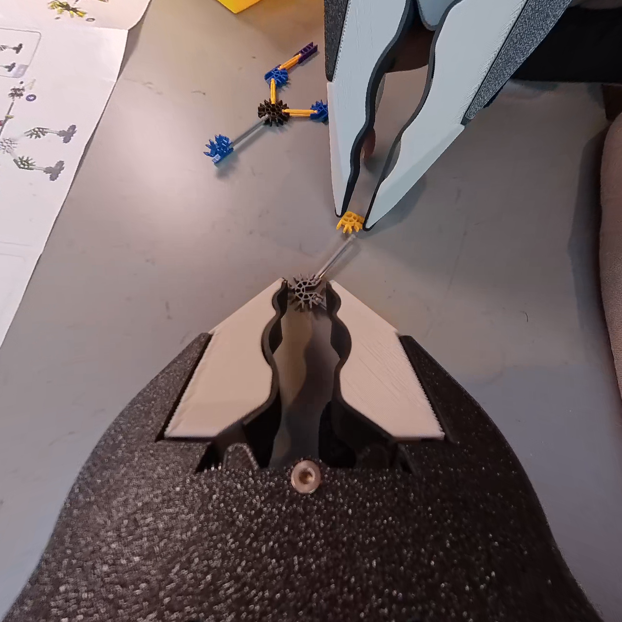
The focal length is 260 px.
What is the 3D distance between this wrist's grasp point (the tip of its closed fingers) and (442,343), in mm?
84

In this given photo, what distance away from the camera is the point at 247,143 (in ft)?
0.610

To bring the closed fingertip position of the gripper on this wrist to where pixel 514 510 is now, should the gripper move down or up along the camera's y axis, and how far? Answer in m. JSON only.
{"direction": "down", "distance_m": 0.053}

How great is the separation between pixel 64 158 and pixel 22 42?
12.0cm

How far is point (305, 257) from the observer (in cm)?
16.4

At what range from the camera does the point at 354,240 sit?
0.554 ft

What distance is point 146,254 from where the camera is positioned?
0.160 metres

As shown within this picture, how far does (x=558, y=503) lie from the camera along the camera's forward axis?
0.433ft

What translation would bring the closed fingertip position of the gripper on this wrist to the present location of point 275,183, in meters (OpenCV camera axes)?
(-0.024, -0.072, 0.025)

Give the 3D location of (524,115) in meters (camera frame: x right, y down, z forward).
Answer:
(0.168, -0.154, 0.205)

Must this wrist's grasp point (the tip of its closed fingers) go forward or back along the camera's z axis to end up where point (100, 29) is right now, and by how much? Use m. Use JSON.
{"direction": "forward", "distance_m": 0.054}

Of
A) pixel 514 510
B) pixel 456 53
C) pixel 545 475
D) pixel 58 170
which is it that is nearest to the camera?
pixel 514 510

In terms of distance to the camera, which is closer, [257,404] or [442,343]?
[257,404]

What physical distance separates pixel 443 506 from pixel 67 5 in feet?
1.307

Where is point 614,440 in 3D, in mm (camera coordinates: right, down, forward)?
(165, 70, 141)

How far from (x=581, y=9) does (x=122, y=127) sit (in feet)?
1.145

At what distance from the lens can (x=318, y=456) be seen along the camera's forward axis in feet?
0.439

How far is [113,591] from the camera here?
0.039 m

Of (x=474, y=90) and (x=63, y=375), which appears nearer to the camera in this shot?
(x=474, y=90)

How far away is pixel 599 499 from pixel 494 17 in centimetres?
22.4

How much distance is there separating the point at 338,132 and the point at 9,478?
9.25 inches

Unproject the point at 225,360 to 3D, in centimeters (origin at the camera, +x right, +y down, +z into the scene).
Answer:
(-2.8, 1.6, 8.5)

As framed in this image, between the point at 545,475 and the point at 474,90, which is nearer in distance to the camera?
the point at 474,90

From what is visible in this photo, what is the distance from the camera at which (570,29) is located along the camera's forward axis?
19.8 centimetres

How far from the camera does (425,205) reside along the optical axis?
0.178 metres

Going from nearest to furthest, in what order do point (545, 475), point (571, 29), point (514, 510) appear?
point (514, 510) < point (545, 475) < point (571, 29)

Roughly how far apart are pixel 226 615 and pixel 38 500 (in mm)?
152
